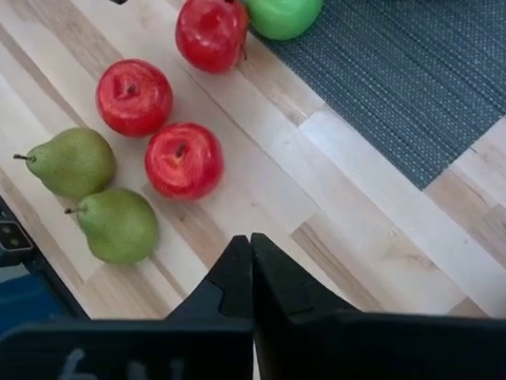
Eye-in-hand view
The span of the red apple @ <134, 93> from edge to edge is 7.7 cm.
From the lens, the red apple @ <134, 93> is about 34.6 cm away.
